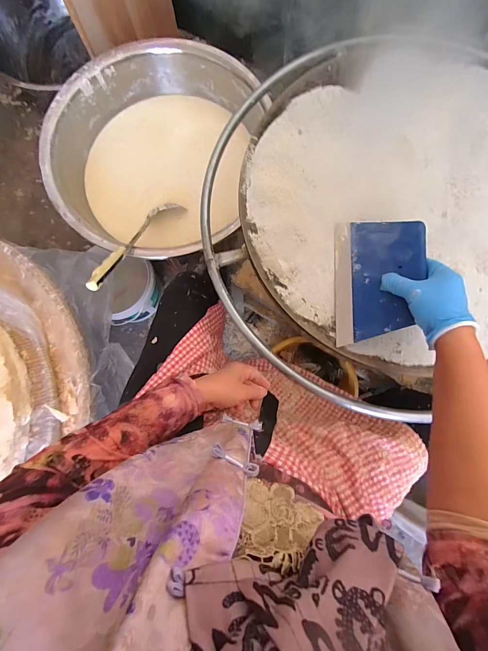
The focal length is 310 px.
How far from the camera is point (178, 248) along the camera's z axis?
0.733 metres

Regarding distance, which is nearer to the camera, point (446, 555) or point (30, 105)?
point (446, 555)

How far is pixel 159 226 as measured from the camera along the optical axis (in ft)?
2.567

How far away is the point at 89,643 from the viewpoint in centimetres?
14.4

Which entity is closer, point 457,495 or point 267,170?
point 457,495

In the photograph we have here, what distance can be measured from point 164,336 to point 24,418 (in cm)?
33.3

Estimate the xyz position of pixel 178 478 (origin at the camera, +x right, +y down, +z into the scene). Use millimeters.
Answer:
(-51, 121, 244)

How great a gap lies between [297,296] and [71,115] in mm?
721

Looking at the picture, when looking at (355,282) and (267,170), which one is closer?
(355,282)

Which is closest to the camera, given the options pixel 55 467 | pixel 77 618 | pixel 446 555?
pixel 77 618

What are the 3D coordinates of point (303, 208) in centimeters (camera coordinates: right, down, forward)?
(9.9, -19.3, 50.9)

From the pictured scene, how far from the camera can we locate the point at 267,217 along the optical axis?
508mm

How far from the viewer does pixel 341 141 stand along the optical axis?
52.6cm

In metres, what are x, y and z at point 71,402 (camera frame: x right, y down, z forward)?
(-0.362, 0.161, 0.649)

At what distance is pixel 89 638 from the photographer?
5.73 inches

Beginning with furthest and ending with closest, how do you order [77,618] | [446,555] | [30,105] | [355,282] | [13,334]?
1. [30,105]
2. [13,334]
3. [355,282]
4. [446,555]
5. [77,618]

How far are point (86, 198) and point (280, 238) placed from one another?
0.586m

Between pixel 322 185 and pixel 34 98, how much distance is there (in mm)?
1223

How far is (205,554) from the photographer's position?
0.184 meters

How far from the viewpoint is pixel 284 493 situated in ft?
0.926

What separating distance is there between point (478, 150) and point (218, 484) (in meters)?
0.658

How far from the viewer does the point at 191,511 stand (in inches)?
7.47

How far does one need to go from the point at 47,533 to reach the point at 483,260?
0.621 metres
